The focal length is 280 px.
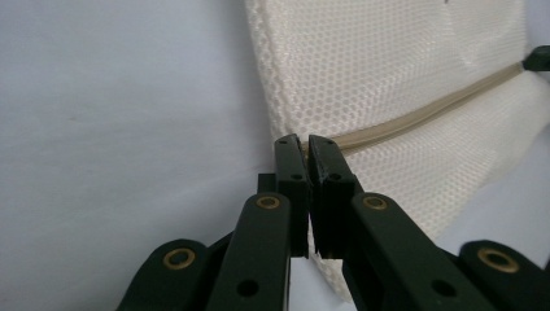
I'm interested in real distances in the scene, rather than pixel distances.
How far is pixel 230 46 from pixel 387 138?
122mm

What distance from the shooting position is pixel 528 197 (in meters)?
0.294

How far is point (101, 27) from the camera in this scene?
118 millimetres

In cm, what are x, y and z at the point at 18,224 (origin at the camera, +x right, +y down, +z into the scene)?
(-9.1, 2.5, 9.9)

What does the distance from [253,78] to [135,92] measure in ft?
0.187

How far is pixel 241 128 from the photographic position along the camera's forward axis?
144 millimetres

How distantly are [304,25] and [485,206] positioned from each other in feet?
0.749

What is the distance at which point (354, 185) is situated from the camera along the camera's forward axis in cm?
8.1

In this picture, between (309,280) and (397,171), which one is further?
(397,171)

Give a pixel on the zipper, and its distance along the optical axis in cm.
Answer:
(415, 115), 21.7 cm

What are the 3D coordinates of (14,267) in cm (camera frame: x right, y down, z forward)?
(-9.0, 3.9, 9.7)

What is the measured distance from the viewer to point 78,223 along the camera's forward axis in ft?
0.350

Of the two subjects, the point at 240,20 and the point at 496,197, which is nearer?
the point at 240,20

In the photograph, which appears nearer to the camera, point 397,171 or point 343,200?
point 343,200

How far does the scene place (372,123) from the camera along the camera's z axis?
0.625ft

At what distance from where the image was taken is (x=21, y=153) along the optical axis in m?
0.100

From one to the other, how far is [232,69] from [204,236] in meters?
0.084

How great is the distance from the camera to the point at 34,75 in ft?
0.343
